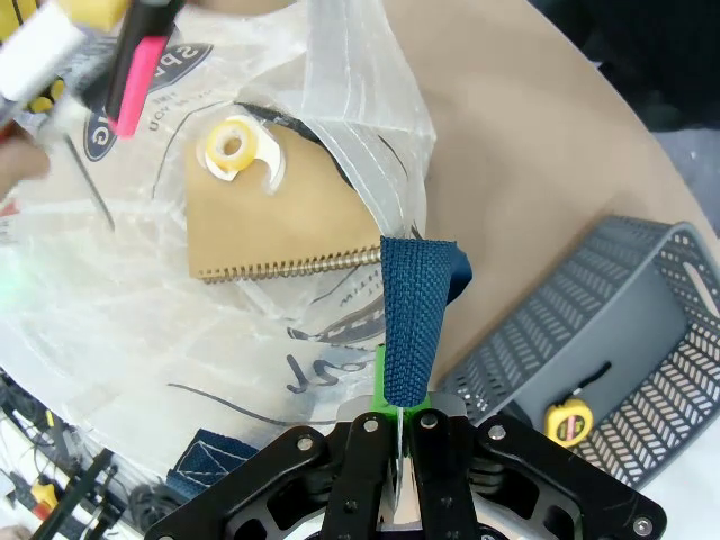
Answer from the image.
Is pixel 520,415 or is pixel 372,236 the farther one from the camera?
Pixel 520,415
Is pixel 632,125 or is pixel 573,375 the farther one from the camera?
Pixel 573,375
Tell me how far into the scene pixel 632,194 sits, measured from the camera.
~367 mm
